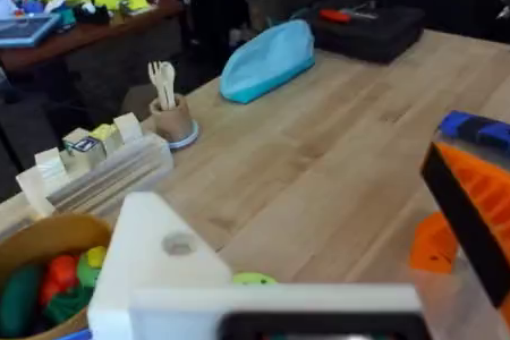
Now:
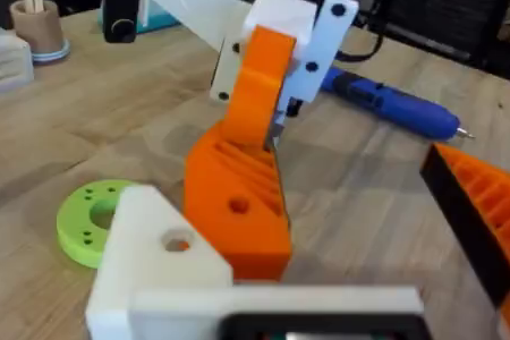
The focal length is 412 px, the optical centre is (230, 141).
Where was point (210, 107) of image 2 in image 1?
[326, 175]
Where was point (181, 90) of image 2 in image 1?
[300, 158]
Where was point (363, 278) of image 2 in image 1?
out of view
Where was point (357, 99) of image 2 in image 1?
[489, 146]
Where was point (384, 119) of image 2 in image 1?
out of view
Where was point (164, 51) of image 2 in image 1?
[281, 115]
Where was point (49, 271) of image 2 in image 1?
out of view
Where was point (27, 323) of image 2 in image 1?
out of view
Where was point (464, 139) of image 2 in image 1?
out of view
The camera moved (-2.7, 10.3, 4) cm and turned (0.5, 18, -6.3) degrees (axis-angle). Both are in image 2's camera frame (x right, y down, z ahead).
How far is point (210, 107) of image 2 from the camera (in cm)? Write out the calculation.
In image 1: (326, 175)
Lens distortion: small
With the camera's turn undone = (326, 175) rotated by (-0.5, -18, 6.3) degrees = (191, 181)
Disparity in y = 181 - 107 = 74 px
Pixels from centre = 181 - 141 = 40 px
Depth = (focal length · move down - pixels from centre · move ahead) / disparity = (412 · 10.3 - 40 · 4) / 74 = (4243.6 - 160) / 74 = 4083.6 / 74 = 55.2 cm
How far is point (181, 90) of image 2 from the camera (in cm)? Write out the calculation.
In image 1: (300, 158)
Lens distortion: small
With the camera's turn undone = (300, 158) rotated by (-0.5, -18, 6.3) degrees = (167, 162)
Disparity in y = 162 - 90 = 72 px
Pixels from centre = 162 - 141 = 21 px
Depth = (focal length · move down - pixels from centre · move ahead) / disparity = (412 · 10.3 - 21 · 4) / 72 = (4243.6 - 84) / 72 = 4159.6 / 72 = 57.8 cm
